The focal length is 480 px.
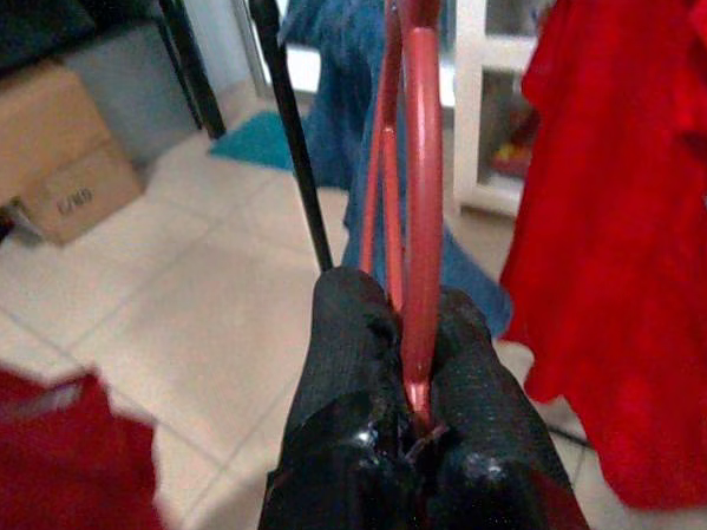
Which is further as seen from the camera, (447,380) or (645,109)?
(645,109)

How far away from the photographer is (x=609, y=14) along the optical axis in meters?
0.378

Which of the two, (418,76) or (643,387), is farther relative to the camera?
(643,387)

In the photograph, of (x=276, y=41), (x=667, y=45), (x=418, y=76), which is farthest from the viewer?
(x=276, y=41)

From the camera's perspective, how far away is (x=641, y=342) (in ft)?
1.505

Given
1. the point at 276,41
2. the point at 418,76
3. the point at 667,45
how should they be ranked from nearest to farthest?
the point at 418,76, the point at 667,45, the point at 276,41

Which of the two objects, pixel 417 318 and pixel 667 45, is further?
pixel 667 45

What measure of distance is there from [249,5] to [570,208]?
1.237ft

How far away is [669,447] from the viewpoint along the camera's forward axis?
487mm

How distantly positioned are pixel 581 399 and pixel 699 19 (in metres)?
0.434

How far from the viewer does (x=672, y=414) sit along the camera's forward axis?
46.4 cm

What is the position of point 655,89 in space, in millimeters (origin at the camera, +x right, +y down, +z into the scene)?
(226, -131, 349)

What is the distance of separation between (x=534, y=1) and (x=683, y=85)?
28.43 inches

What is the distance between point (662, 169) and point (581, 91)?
10.5 cm

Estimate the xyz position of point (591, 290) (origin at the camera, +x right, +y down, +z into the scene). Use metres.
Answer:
(0.241, 0.026, 0.478)

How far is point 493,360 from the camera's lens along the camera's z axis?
0.226ft

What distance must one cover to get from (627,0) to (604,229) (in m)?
0.188

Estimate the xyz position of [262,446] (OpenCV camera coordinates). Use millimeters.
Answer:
(-171, 342, 906)

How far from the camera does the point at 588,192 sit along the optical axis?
44.3cm

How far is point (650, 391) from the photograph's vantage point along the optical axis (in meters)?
0.479

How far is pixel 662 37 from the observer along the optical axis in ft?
1.091

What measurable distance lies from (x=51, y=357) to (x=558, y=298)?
1.150 metres

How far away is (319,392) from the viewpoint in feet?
0.203
